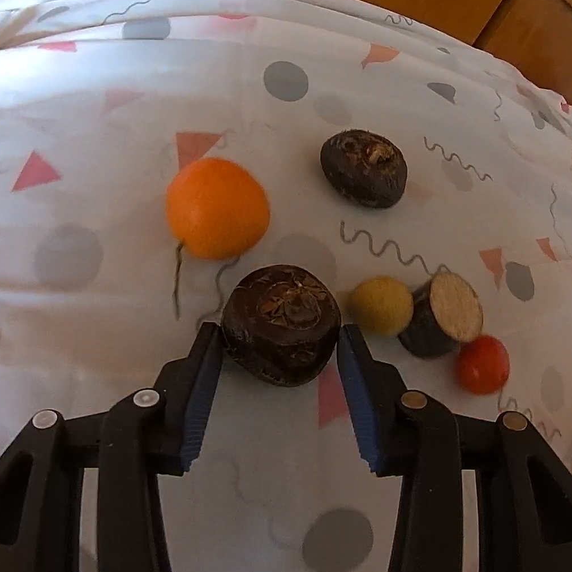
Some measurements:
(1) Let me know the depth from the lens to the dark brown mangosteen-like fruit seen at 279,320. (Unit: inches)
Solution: roughly 4.2 in
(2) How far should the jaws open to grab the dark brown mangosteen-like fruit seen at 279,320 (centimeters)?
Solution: roughly 3.9 cm
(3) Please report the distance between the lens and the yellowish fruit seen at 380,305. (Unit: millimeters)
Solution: roughly 132 mm
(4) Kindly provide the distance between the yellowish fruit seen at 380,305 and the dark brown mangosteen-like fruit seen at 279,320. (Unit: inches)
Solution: roughly 1.8 in
